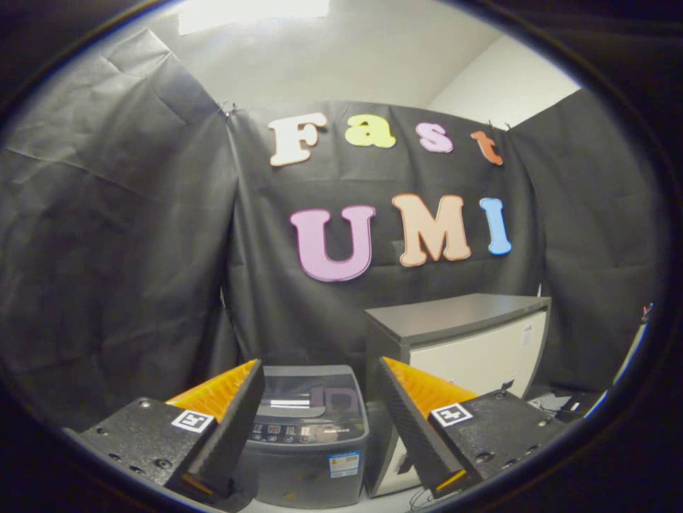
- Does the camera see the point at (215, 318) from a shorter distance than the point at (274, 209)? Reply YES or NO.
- YES
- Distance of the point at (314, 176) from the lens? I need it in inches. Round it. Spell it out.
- thirty inches
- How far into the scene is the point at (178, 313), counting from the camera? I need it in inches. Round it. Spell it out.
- eighteen inches
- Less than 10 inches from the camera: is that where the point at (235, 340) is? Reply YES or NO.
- NO
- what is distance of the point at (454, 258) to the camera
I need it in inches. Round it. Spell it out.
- twenty-nine inches
